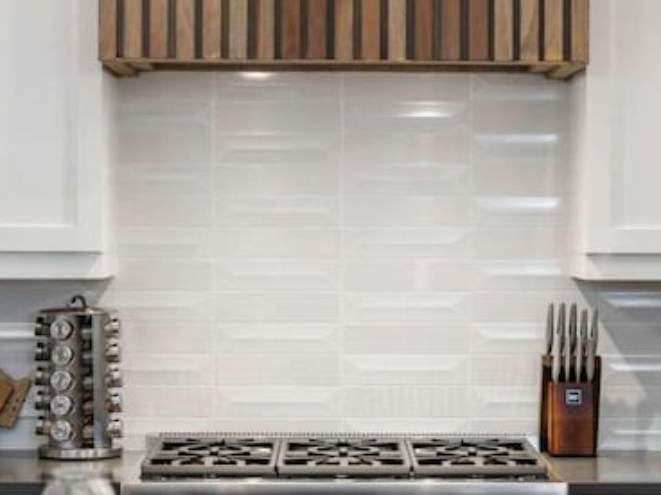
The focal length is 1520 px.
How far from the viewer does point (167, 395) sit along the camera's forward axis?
397 centimetres

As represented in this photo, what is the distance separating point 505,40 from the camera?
3.57 metres

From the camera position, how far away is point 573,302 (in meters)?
3.96

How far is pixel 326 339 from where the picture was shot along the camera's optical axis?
398cm

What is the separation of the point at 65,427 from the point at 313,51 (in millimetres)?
1104

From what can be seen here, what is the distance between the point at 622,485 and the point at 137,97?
61.9 inches

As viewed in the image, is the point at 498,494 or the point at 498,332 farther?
the point at 498,332

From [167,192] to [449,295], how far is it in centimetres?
78

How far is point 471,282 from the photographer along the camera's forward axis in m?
3.98

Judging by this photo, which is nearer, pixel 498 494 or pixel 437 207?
pixel 498 494

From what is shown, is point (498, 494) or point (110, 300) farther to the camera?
point (110, 300)

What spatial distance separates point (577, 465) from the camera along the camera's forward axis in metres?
3.69

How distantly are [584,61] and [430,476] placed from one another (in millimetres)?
1032

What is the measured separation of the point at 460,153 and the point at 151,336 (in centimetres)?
94

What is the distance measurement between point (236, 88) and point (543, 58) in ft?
2.75

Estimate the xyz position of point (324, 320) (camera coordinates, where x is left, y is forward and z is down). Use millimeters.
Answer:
(16, 3976, 190)

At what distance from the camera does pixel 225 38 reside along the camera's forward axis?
3.56 metres

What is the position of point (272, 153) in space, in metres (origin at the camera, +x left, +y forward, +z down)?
(0.15, 3.96, -0.25)

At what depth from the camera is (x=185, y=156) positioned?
13.0 ft

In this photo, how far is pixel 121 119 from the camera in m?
3.95

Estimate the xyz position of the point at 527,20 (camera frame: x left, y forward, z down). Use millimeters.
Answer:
(-463, 3568, -535)
